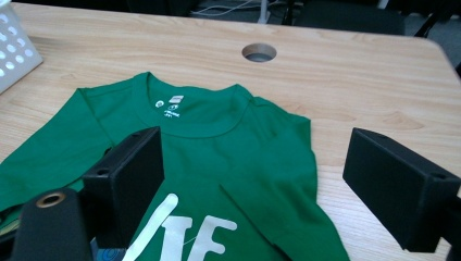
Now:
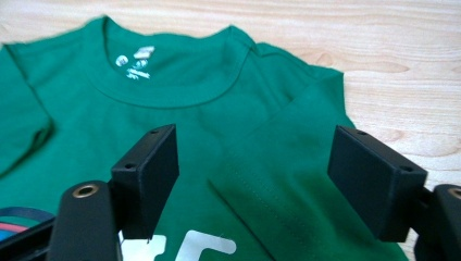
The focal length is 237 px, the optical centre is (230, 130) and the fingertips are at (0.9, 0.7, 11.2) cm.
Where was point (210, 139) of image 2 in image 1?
[221, 159]
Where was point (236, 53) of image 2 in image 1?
[240, 103]
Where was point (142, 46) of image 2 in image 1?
[175, 94]
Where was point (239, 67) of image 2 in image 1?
[242, 113]
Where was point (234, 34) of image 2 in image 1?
[239, 90]
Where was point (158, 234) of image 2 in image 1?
[187, 216]
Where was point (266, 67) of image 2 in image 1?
[260, 114]
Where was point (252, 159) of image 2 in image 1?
[248, 173]
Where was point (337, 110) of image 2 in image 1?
[304, 144]
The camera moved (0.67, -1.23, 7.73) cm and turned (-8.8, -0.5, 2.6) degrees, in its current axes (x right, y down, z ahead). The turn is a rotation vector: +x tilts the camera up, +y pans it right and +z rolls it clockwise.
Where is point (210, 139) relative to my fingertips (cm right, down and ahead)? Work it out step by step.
Match in image 1: (221, 159)
Lens distortion: small
With the camera's turn undone = (221, 159) rotated by (8.8, 0.5, -2.6) degrees = (224, 123)
Shift in y = 123 - 139 = -16 px
Pixels from centre = 123 - 130 = -7 px
Depth = (focal length · move down - pixels from centre · move ahead) / shift = (237 · (-1.23) - (-7) · 7.73) / (-16) = (-291.51 - (-54.11)) / (-16) = -237.4 / (-16) = 14.8 cm
Right of the camera = (x - centre x) · depth / focal length = (210 - 230) · 14.8 / 237 = -1.2 cm
Down from the camera = (y - centre y) · depth / focal length = (139 - 130) · 14.8 / 237 = 0.6 cm
From the fingertips = (right, down, depth) - fingertips = (-1.2, 0.6, 14.8) - (0.9, 0.7, 11.2) = (-2.1, -0.1, 3.6) cm
Would the fingertips close on that exact spot? no
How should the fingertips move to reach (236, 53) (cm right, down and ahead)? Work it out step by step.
Match in image 1: (240, 103)
Lens distortion: small
With the camera's turn undone = (240, 103) rotated by (8.8, 0.5, -2.6) degrees = (240, 65)
Shift in y = 65 - 53 = 12 px
Pixels from centre = 65 - 130 = -65 px
Depth = (focal length · move down - pixels from centre · move ahead) / shift = (237 · (-1.23) - (-65) · 7.73) / 12 = (-291.51 - (-502.45)) / 12 = 210.94 / 12 = 17.6 cm
Right of the camera = (x - centre x) · depth / focal length = (236 - 230) · 17.6 / 237 = 0.4 cm
Down from the camera = (y - centre y) · depth / focal length = (53 - 130) · 17.6 / 237 = -5.7 cm
From the fingertips = (right, down, depth) - fingertips = (0.4, -5.7, 17.6) - (0.9, 0.7, 11.2) = (-0.5, -6.4, 6.4) cm
Would the fingertips close on that exact spot? no
